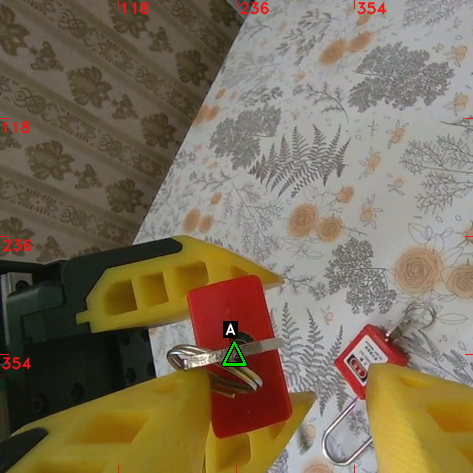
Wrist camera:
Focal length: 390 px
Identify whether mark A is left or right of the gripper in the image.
Left.

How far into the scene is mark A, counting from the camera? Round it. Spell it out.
Three inches.

